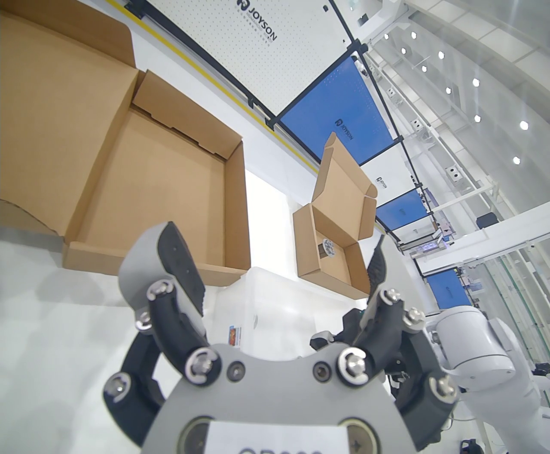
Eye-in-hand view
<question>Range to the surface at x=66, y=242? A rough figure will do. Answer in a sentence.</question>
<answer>The depth is 0.2m.</answer>
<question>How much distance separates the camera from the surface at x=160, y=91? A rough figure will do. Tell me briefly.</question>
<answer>Roughly 0.3m from the viewpoint.</answer>
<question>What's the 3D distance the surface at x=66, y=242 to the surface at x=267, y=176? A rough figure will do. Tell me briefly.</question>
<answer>approx 1.8m</answer>
